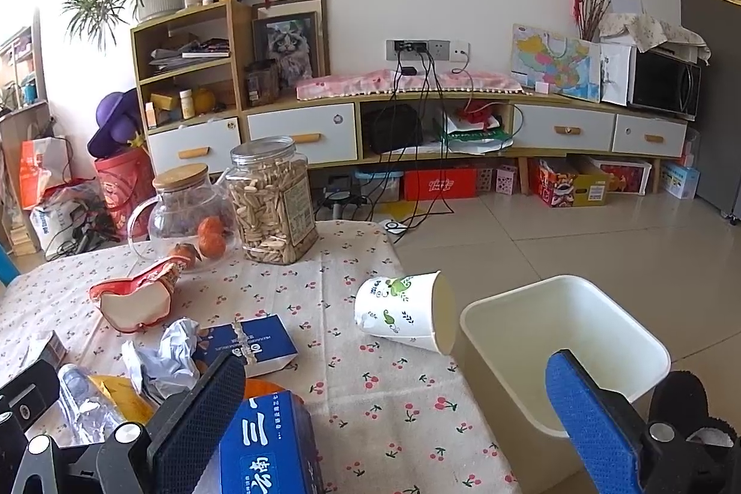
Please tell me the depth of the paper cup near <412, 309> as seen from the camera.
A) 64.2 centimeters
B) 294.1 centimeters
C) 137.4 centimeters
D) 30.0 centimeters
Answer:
D) 30.0 centimeters
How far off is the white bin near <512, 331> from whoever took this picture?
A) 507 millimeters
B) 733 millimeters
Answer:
A) 507 millimeters
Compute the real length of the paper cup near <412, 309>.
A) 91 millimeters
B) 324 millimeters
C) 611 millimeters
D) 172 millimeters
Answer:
A) 91 millimeters
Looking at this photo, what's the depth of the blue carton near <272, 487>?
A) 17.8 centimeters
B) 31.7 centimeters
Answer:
A) 17.8 centimeters
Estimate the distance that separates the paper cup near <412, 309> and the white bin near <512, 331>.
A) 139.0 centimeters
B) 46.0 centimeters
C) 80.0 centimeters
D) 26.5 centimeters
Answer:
D) 26.5 centimeters
